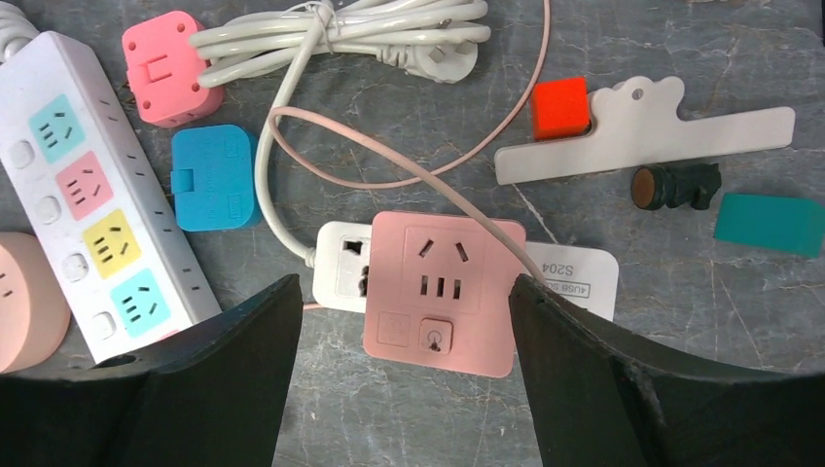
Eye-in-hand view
Input: Swinging the camera right or left would put the white power strip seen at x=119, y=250 farther from the centre of view. Which is it?
[a] right [b] left
Output: [a] right
Input: If you spun the picture half a turn, which of the orange cube seen at x=559, y=106 or the white power strip would sit higher in the frame?
[a] the white power strip [b] the orange cube
Output: [a] the white power strip
Input: If x runs from the photo's left edge rightward, is the white power strip's x minus the orange cube seen at x=559, y=106's x positive?
[a] no [b] yes
Output: [a] no
Input: Zoomed in at the bottom of this image and scrolling up, which of the orange cube seen at x=559, y=106 or the white power strip comes into view first?
[a] the white power strip [b] the orange cube
Output: [a] the white power strip
